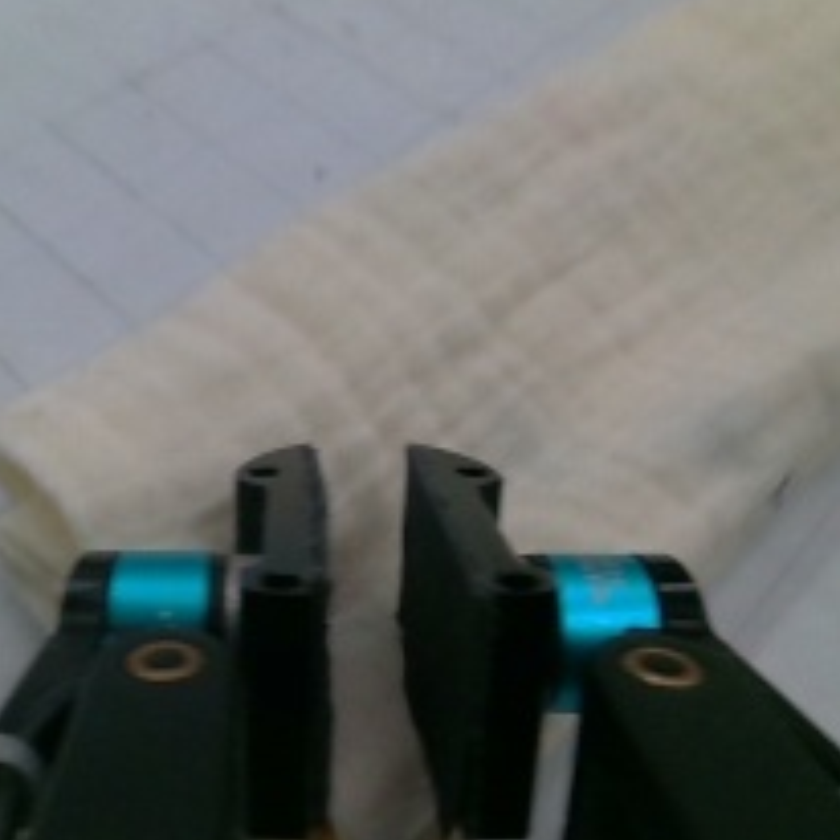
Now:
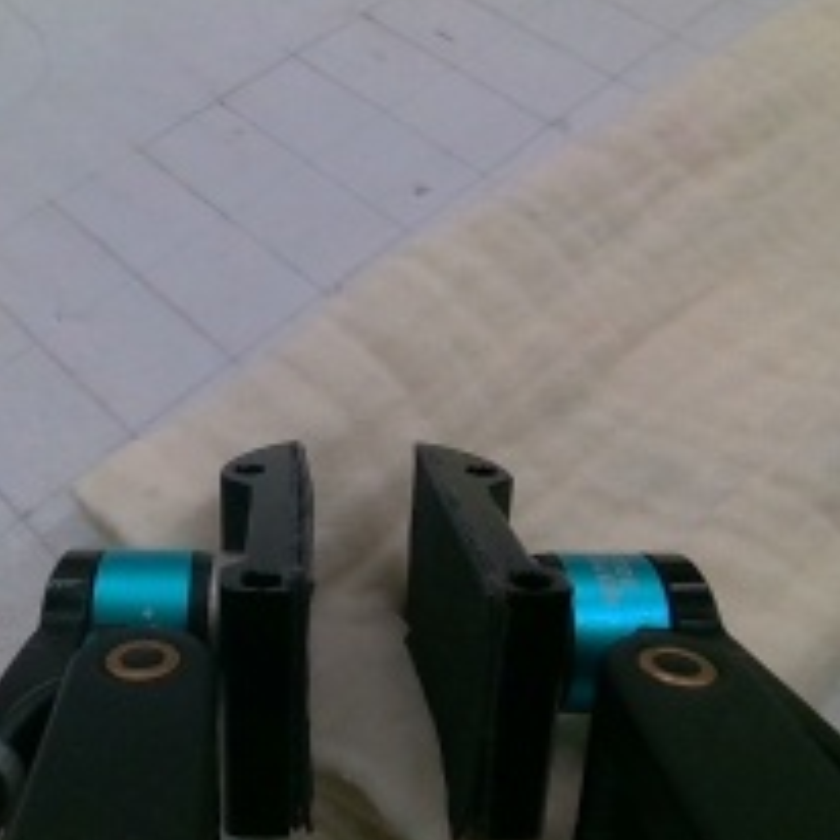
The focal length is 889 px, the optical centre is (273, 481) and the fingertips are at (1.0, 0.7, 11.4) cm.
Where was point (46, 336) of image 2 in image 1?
out of view
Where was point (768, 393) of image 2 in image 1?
[628, 363]
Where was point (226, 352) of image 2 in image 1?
[128, 320]
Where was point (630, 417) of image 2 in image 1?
[513, 371]
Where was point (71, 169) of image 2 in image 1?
out of view
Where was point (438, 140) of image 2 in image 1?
[339, 126]
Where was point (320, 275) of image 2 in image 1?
[220, 250]
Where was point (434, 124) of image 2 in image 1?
[336, 111]
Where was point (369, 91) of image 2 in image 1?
[276, 80]
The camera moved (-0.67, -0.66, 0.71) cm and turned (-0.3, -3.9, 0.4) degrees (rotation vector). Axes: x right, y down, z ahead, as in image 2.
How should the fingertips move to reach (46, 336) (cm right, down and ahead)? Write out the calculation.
Match in image 1: out of view, so can't triangulate
Estimated depth: about 13.9 cm
Right of the camera = (x - centre x) * depth / focal length = (46 - 273) * 13.9 / 889 = -3.5 cm
Down from the camera = (y - centre y) * depth / focal length = (336 - 481) * 13.9 / 889 = -2.3 cm
Offset = (right, down, depth) - fingertips = (-3.5, -2.3, 13.9) - (1.0, 0.7, 11.4) = (-4.5, -3.0, 2.5) cm
Would closing now pinch that exact spot? no
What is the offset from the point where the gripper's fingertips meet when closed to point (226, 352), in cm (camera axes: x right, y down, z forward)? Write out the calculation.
Match in image 1: (128, 320)
Lens distortion: small
Without the rotation = (128, 320) rotated by (0.3, 3.9, -0.4) degrees = (188, 317)
Disparity in x = 188 - 226 = -38 px
Pixels from centre = 188 - 273 = -85 px
Depth = (focal length * move right - pixels from centre * move ahead) / disparity = (889 * (-0.67) - (-85) * 0.71) / (-38) = (-595.63 - (-60.35)) / (-38) = -535.28 / (-38) = 14.1 cm
Right of the camera = (x - centre x) * depth / focal length = (226 - 273) * 14.1 / 889 = -0.7 cm
Down from the camera = (y - centre y) * depth / focal length = (352 - 481) * 14.1 / 889 = -2.0 cm
Offset = (right, down, depth) - fingertips = (-0.7, -2.0, 14.1) - (1.0, 0.7, 11.4) = (-1.7, -2.7, 2.7) cm
Would closing now pinch that exact spot? no
